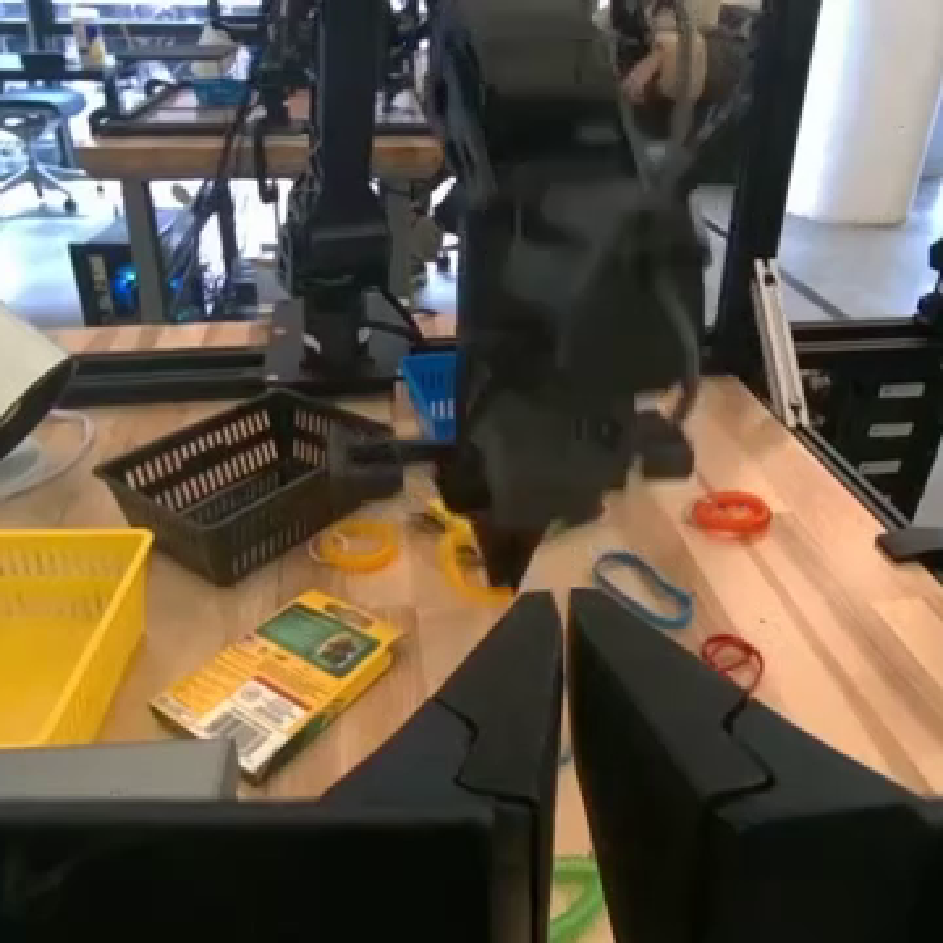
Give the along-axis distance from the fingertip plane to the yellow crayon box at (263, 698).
Estimated 25.2 centimetres.

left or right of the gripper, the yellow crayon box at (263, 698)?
Going by the photo, left.

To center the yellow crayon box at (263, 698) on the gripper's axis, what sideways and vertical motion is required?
Go 12.2 centimetres to the left and 18.4 centimetres down.

